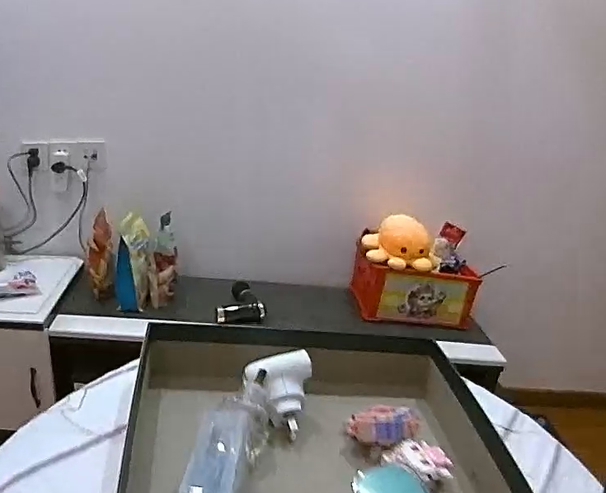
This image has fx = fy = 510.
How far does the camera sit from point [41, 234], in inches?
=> I'd say 52.7in.
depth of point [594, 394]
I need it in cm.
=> Somewhere near 185.8cm.
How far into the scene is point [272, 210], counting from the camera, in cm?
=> Approximately 143.9cm.
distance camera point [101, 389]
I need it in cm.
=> About 41.5cm from the camera.
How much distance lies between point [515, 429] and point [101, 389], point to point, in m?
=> 0.405m or so.
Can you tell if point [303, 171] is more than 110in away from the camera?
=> no
